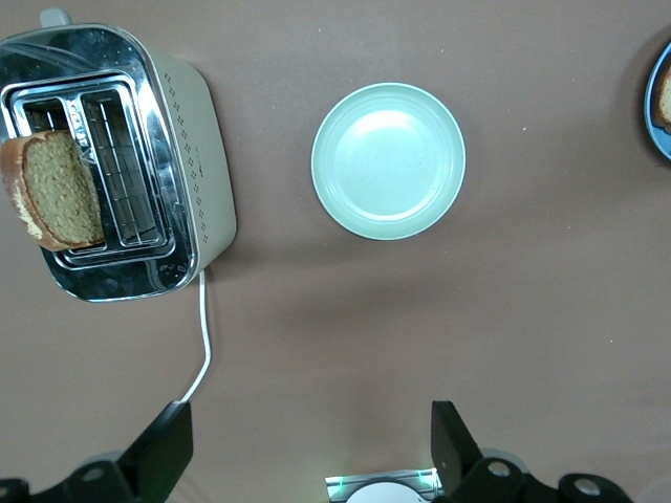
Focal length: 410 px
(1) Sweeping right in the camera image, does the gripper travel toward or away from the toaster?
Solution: away from
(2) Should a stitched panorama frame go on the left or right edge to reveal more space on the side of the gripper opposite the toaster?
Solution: right
